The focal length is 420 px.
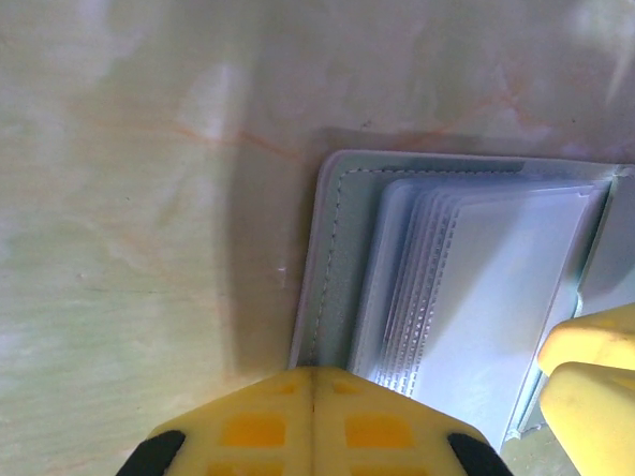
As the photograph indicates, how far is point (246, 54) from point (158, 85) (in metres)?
0.01

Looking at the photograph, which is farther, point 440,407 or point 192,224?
point 440,407

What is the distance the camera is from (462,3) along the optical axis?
8.2 cm

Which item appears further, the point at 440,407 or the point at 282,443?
the point at 440,407

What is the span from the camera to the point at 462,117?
0.09 metres

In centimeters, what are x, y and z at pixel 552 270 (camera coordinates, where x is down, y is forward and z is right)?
(0.9, 11.1, 6.2)

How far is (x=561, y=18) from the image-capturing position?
98 millimetres

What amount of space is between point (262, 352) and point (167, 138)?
47 mm

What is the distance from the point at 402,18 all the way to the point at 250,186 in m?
0.04

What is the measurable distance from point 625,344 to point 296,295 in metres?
0.09

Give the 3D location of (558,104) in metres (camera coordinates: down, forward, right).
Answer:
(-0.035, 0.110, 0.063)

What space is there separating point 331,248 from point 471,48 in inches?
2.01

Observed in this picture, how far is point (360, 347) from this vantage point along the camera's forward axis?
0.09 m

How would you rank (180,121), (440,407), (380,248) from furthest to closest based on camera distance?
(440,407)
(380,248)
(180,121)

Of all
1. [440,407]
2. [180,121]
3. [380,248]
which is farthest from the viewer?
[440,407]

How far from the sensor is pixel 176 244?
70 millimetres

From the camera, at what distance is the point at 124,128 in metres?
0.06

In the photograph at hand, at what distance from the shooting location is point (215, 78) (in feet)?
0.21

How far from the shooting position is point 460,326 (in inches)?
3.83

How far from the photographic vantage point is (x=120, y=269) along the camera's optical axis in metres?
0.07

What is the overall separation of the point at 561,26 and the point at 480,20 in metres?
0.03

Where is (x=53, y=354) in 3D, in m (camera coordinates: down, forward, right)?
(0.018, 0.065, -0.042)
